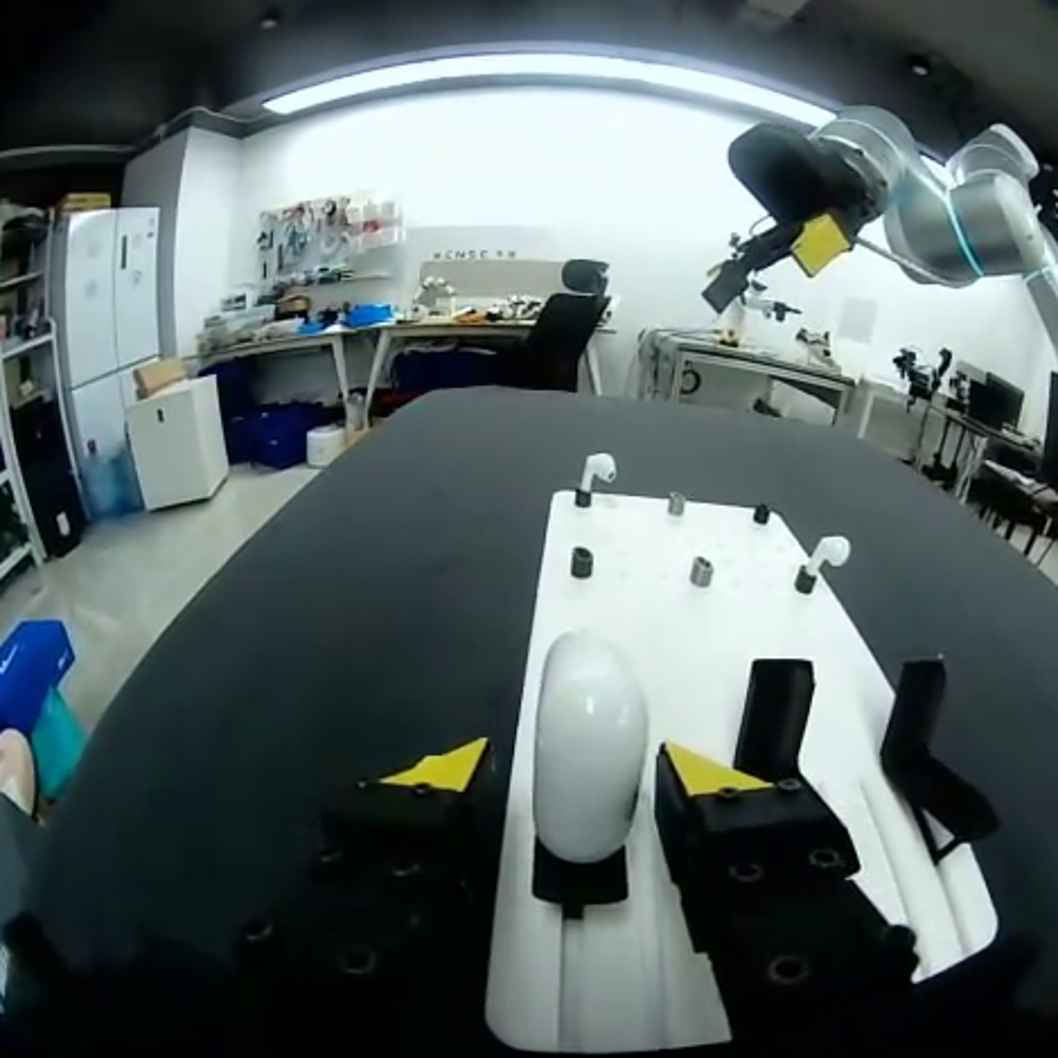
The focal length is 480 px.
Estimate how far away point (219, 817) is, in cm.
10.7
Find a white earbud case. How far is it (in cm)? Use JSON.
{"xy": [589, 729], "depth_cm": 8.4}
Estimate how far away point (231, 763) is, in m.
0.126
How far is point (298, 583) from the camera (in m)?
0.222
